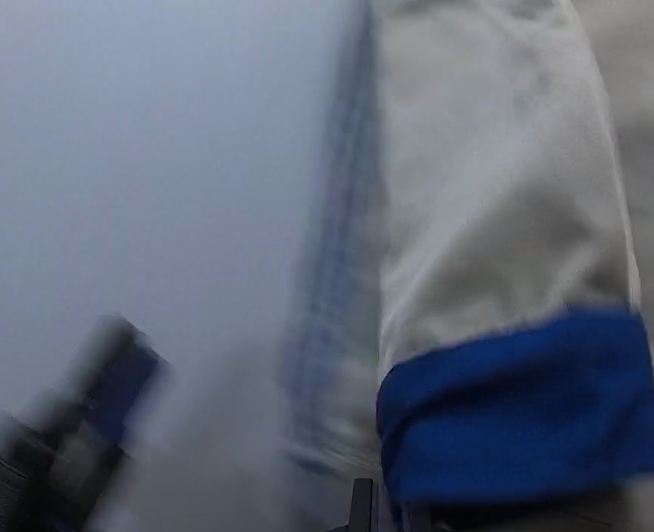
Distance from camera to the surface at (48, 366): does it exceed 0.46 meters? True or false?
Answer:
False.
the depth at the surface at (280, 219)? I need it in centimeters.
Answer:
Estimated at 42.1 centimeters.
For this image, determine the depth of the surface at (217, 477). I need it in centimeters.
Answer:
Looks like 38.6 centimeters.
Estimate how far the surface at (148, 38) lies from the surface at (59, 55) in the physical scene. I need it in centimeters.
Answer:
Somewhere around 8.2 centimeters.
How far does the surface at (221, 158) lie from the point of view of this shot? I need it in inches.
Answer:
Close to 15.7 inches.
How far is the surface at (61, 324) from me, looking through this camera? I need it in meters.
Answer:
Its depth is about 0.333 meters.
